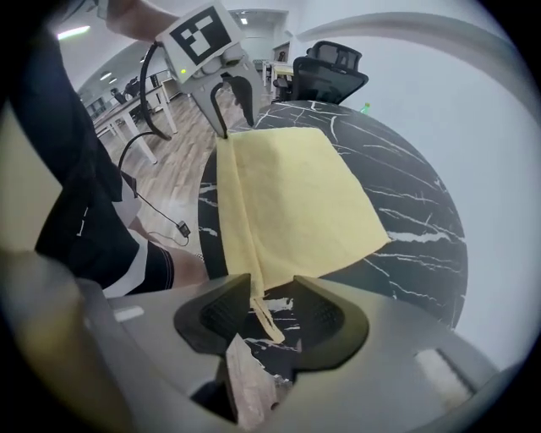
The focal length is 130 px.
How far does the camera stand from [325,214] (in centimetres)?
15.7

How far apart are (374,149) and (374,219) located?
0.715 feet

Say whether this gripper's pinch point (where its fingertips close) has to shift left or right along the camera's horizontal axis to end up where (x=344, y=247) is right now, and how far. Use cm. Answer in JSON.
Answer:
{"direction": "right", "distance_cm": 9.2}

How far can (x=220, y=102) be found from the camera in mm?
2047

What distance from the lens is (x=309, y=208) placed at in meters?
0.160

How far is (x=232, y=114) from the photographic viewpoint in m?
1.752

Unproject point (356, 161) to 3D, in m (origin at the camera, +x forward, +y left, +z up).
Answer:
(0.214, -0.163, 0.101)

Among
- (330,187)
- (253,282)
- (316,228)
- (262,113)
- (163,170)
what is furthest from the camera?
(163,170)

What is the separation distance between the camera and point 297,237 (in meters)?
0.142

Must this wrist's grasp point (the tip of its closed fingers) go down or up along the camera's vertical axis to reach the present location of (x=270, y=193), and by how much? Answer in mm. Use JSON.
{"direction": "up", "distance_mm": 80}

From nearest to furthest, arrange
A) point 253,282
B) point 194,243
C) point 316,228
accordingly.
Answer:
1. point 253,282
2. point 316,228
3. point 194,243

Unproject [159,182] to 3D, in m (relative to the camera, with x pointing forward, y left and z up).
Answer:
(1.042, 1.175, 0.322)

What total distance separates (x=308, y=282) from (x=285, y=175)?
14.5 centimetres

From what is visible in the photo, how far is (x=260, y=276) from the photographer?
120 mm

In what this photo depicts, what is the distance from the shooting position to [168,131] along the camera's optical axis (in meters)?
1.505

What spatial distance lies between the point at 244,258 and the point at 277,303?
2.22 inches

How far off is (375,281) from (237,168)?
243 millimetres

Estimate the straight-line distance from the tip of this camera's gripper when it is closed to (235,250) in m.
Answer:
0.043

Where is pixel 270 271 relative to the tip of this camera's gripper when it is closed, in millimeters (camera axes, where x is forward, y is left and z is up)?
(17, -4, -6)

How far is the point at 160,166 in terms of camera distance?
114.9cm

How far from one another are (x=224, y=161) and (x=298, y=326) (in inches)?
9.41

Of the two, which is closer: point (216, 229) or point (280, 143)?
point (216, 229)

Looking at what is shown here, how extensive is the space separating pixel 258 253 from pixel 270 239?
0.020 metres

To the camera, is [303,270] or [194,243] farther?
[194,243]

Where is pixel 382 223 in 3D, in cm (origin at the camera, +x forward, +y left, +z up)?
(15.5, -16.2, -1.5)

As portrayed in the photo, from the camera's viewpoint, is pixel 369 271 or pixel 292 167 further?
pixel 292 167

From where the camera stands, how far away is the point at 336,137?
0.252 metres
